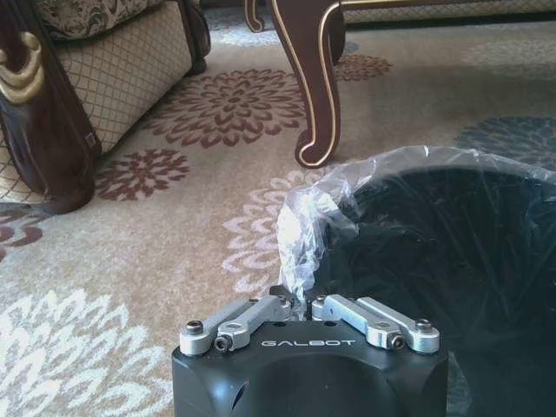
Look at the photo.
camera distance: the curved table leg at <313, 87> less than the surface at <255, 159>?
yes

